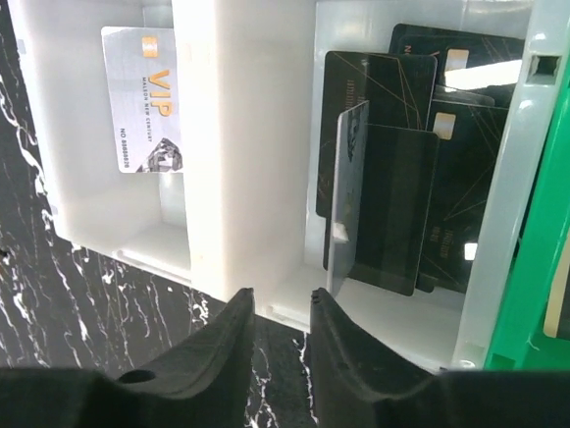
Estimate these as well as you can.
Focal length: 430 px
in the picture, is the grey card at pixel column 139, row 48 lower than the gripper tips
No.
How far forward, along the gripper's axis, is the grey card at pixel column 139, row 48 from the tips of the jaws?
16.5 cm.
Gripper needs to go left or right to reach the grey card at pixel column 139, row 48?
Left.
